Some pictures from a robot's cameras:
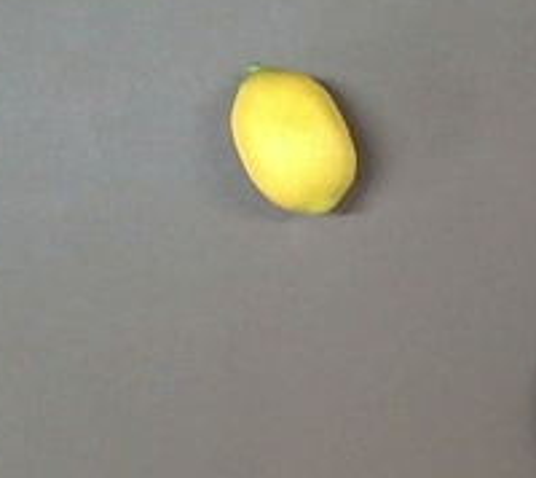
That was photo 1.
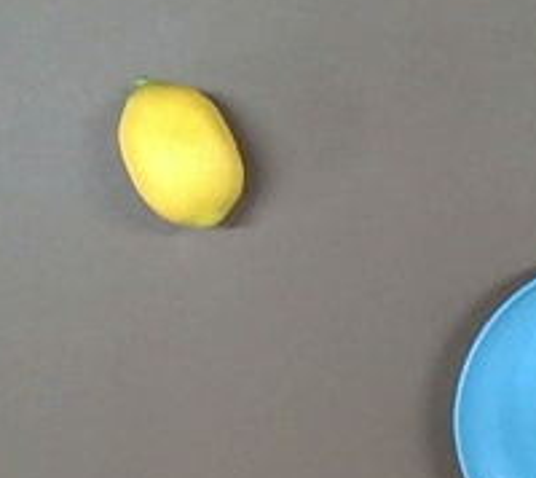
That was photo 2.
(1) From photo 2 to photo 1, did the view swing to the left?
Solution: Yes.
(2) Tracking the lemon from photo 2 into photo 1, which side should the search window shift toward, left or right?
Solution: Right.
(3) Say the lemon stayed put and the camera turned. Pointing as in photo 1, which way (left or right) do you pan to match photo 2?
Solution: Right.
